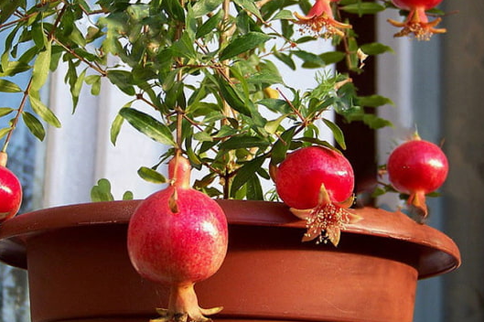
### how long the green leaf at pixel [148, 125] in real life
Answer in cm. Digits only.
3.3

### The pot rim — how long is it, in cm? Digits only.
24.9

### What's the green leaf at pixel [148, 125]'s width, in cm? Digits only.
1.0

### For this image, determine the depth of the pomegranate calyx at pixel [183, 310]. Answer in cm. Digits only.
50.9

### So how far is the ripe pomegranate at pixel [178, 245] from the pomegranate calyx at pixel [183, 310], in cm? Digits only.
3.5

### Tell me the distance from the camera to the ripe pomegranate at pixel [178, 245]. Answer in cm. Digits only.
49.5

